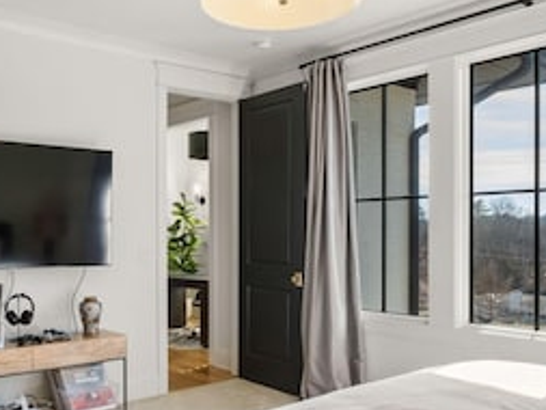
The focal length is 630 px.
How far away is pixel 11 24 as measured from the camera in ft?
12.0

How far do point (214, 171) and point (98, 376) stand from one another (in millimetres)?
2167

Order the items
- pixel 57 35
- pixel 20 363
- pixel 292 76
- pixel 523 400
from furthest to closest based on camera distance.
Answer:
pixel 292 76 → pixel 57 35 → pixel 20 363 → pixel 523 400

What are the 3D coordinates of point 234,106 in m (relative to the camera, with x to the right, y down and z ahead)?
(-0.35, -0.80, 5.23)

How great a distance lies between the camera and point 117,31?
159 inches

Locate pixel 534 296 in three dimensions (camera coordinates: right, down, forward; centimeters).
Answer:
(141, 52, 374)

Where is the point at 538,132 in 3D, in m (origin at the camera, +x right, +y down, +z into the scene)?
(1.44, -0.39, 3.80)

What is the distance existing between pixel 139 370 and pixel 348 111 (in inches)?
90.0

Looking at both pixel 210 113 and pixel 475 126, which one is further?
pixel 210 113

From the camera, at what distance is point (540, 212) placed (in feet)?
12.3

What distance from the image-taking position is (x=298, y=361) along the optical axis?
4.49 meters

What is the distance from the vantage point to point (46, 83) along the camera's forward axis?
3.84 meters

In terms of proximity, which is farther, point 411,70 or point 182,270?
point 182,270

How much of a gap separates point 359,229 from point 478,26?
1486mm

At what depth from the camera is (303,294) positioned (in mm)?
4480

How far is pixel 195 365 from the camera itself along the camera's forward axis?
5411mm

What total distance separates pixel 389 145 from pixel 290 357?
1.63 m

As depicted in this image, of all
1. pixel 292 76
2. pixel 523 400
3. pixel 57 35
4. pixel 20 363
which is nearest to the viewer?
pixel 523 400

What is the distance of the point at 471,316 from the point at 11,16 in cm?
330

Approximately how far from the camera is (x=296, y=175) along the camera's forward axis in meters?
4.61

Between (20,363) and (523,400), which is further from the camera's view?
(20,363)

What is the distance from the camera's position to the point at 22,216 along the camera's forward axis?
3.54 m

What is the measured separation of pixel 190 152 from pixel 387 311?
3.44 meters
